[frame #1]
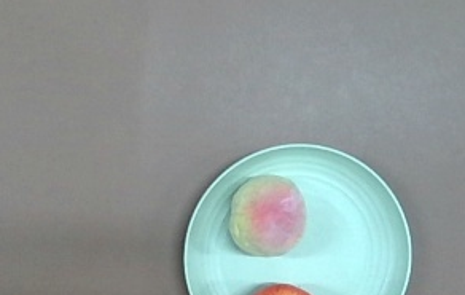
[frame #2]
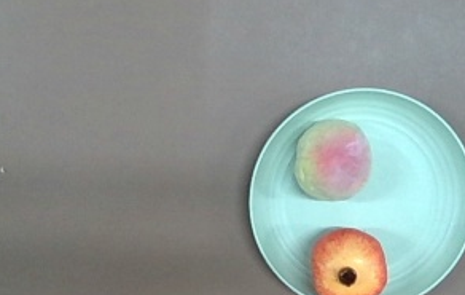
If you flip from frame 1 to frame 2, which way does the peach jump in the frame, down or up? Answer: up
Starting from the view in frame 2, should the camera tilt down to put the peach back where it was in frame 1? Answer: no
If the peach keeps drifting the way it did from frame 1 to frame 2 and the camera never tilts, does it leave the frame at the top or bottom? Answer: top
